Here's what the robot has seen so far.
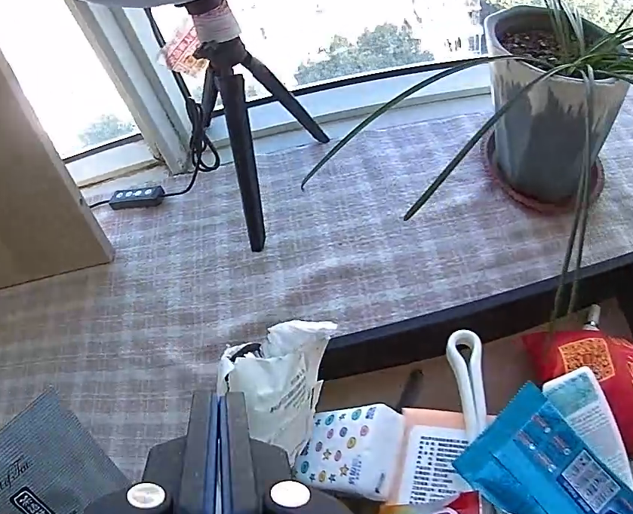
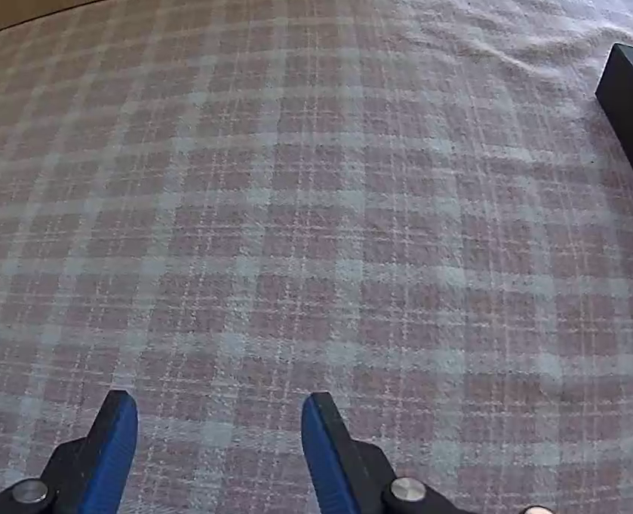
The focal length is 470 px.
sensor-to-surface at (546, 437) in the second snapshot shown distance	17.6cm
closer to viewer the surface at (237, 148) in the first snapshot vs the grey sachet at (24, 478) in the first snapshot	The grey sachet at (24, 478) in the first snapshot
